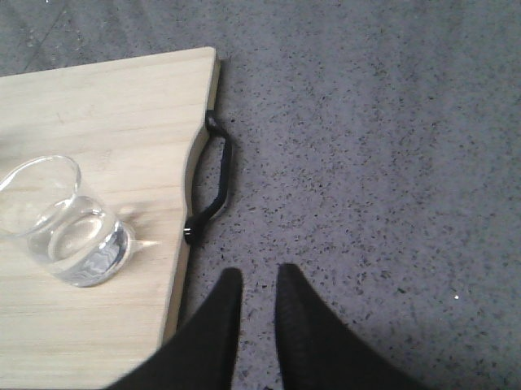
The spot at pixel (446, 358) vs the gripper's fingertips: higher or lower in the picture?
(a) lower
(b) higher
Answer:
(a)
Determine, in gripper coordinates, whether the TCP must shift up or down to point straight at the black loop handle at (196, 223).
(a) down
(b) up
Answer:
(a)
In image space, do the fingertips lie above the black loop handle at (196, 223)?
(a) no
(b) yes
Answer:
(a)
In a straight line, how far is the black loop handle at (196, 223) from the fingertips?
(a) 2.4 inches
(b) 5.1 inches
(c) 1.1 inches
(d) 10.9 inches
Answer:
(b)
